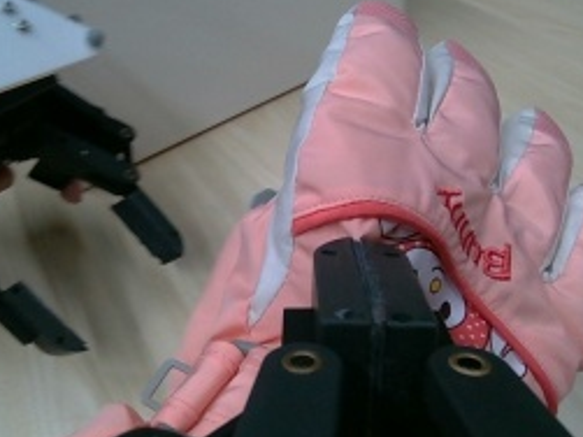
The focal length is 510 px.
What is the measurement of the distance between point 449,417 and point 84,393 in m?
0.23

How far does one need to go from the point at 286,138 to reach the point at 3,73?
20.1cm

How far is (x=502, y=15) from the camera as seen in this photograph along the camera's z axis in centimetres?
42.6

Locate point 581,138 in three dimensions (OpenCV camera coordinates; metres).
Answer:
(0.184, -0.051, 0.316)

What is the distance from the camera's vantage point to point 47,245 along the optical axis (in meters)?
0.32

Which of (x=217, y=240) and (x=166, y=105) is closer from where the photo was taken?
(x=217, y=240)

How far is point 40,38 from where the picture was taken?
18.4 cm

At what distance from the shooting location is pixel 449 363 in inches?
2.66

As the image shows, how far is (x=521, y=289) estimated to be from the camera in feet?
0.40

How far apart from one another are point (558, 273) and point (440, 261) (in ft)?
0.14

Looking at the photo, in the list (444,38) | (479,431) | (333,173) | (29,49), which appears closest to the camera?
(479,431)

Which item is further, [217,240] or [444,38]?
[444,38]

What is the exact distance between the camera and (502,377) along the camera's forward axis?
2.52 inches

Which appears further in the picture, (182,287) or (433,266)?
(182,287)

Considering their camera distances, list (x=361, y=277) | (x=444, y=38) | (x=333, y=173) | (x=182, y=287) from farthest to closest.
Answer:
(x=444, y=38)
(x=182, y=287)
(x=333, y=173)
(x=361, y=277)

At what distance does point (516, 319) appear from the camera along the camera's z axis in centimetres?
11.9

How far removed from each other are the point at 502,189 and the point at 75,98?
20.3cm

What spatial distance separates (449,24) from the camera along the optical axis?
0.43 m

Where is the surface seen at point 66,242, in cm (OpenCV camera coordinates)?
(-13.9, 1.5, 31.5)

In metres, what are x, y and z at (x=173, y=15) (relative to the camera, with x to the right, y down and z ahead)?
(-0.071, -0.123, 0.313)

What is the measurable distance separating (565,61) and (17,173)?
40.9 cm

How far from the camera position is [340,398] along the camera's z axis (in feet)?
0.20

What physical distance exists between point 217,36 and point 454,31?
205 millimetres
